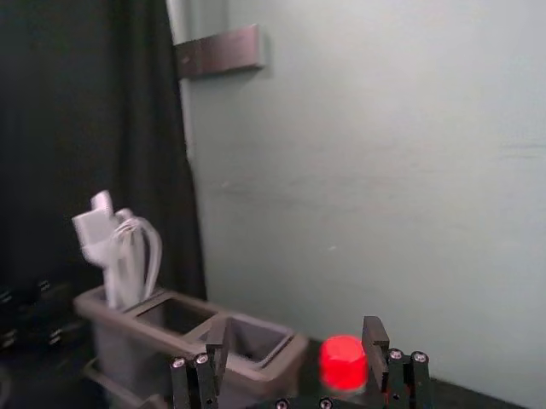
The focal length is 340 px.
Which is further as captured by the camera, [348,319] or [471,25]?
[348,319]

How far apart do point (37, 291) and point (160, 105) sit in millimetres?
582

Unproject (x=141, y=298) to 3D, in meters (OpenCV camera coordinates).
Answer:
(-0.130, 0.093, 0.332)

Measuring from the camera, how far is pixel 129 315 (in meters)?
0.299

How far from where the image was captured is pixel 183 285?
102.0 centimetres

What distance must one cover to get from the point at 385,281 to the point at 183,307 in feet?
1.880

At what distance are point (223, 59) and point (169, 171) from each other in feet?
1.115

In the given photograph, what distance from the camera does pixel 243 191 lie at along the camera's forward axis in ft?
3.059

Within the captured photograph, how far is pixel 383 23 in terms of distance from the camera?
25.18 inches

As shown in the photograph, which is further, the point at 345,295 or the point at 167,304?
the point at 345,295

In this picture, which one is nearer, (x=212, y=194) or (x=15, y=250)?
(x=15, y=250)

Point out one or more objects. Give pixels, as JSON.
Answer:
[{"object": "red cap", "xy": [345, 365]}]

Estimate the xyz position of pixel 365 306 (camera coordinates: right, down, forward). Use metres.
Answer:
(0.226, 0.246, 0.814)

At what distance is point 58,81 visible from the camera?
728 mm

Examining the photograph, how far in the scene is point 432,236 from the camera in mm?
684

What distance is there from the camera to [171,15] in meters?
0.865

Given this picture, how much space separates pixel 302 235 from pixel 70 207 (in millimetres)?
560

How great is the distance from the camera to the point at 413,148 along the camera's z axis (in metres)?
0.661
